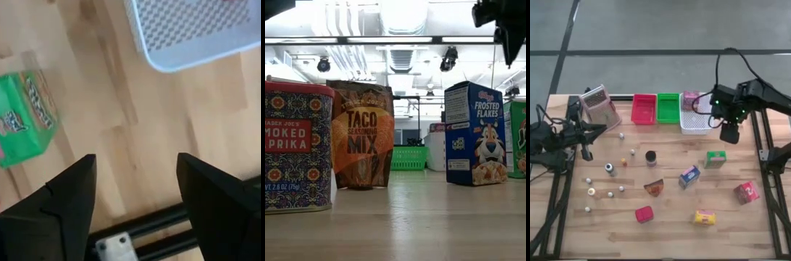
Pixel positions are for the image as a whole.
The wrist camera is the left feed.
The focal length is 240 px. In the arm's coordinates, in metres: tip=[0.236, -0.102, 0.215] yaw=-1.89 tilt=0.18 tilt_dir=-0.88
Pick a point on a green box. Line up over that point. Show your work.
Green box: pixel (13, 119)
Going straight down, the gripper lands at: (111, 105)
Offset right in the picture ~ -0.088 m
Offset up in the picture ~ 0.005 m (as if seen from straight overhead; perspective puts the point's pixel below the landing spot)
Picture right, in the arm's axes = (cos(yaw), sin(yaw)) = (cos(-1.89), sin(-1.89)) = (-0.314, -0.949)
Picture up, in the arm's axes = (-sin(yaw), cos(yaw)) = (0.949, -0.314)
Move = offset right * picture right + offset up * picture up = -0.088 * (-0.314, -0.949) + 0.005 * (0.949, -0.314) = (0.032, 0.082) m
Target = tip + move = (0.236, -0.102) + (0.032, 0.082) = (0.268, -0.020) m
Distance to move = sqrt(0.032**2 + 0.082**2) = 0.088 m
Already lined up (within 0.02 m)? 0.088 >= 0.02, so no
